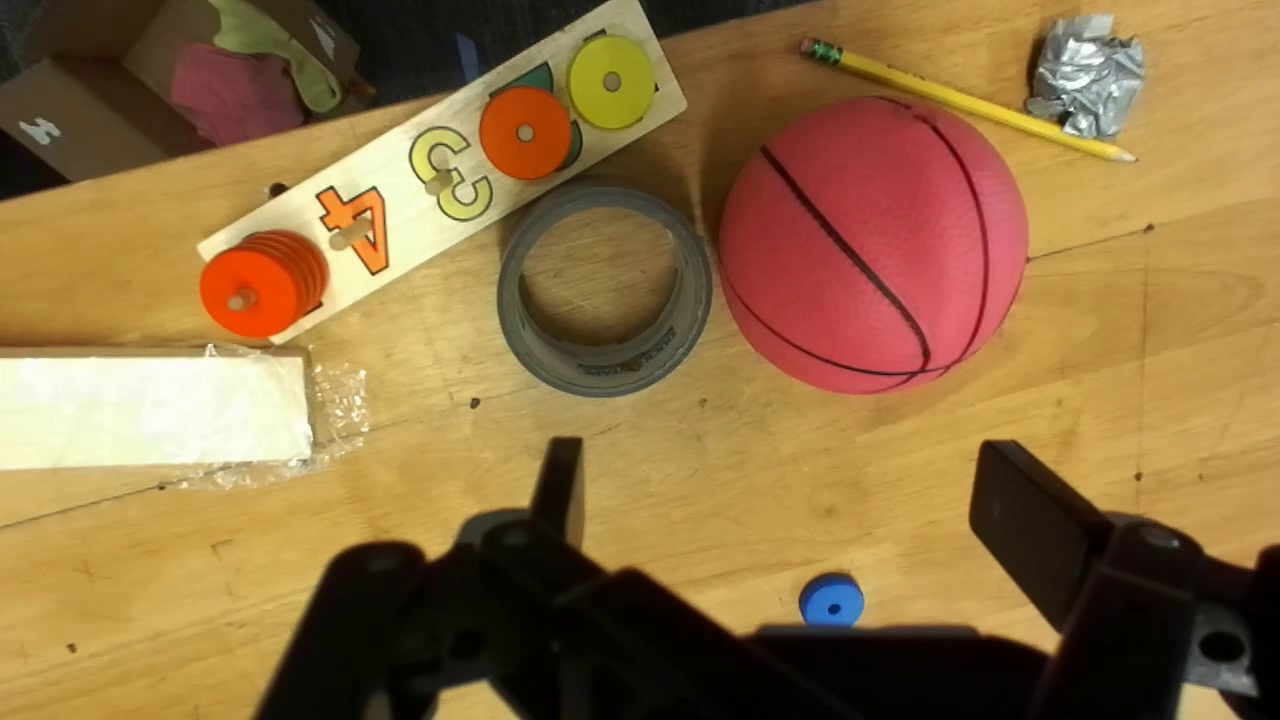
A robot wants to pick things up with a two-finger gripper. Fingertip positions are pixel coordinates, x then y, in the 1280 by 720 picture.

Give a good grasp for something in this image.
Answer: [[614, 406], [623, 306]]

